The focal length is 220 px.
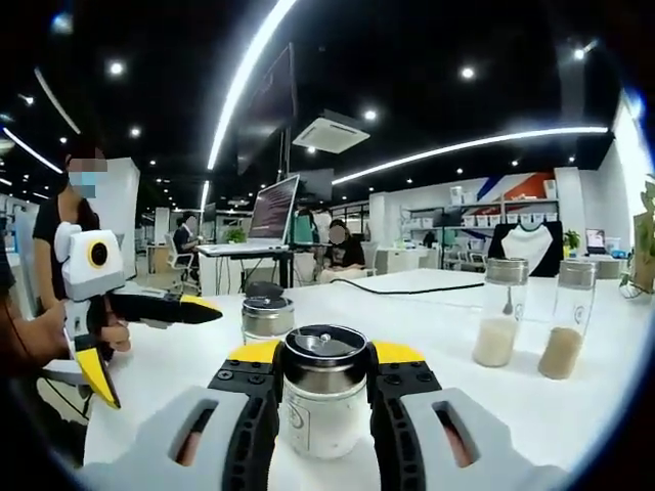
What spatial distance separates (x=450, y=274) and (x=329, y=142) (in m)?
3.040

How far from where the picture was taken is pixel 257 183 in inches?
211.80

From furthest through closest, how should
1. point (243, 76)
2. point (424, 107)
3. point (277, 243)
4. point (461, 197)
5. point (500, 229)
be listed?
1. point (461, 197)
2. point (424, 107)
3. point (243, 76)
4. point (500, 229)
5. point (277, 243)

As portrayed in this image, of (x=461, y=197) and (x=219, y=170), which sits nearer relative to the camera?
(x=461, y=197)

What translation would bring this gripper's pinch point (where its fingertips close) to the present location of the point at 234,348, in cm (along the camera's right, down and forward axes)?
(-12.8, 7.8, 11.3)

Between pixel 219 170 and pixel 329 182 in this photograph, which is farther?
pixel 219 170

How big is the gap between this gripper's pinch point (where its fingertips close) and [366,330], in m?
0.211

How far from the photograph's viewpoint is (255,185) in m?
5.390

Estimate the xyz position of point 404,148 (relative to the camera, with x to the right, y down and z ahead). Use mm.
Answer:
(1619, -1967, 3875)

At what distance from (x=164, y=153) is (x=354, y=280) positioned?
500.5 centimetres

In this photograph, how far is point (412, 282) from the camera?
692 mm

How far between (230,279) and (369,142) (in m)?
3.474

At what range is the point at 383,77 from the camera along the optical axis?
198.9cm

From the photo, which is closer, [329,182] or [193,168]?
[329,182]

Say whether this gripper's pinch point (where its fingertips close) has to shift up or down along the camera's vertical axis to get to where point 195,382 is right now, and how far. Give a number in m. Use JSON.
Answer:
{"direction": "down", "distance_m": 0.080}

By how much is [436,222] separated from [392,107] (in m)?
2.113

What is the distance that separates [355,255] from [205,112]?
3.076 m

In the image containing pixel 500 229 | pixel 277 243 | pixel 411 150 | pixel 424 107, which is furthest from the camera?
pixel 411 150

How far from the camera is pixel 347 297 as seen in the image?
1.727 feet

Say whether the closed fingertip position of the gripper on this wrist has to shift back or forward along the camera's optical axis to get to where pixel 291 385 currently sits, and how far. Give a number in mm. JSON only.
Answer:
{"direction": "back", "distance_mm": 33}

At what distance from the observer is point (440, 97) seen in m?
2.162

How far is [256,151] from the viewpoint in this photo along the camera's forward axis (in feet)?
2.540

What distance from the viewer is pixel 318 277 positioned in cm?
211.1

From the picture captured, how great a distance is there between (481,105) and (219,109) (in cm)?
392.5

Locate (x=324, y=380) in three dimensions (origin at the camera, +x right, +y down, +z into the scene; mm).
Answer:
(0, 63, 87)

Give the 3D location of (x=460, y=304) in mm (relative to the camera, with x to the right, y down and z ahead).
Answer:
(307, 134, 410)

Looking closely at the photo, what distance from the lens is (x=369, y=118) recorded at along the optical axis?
257.7 cm
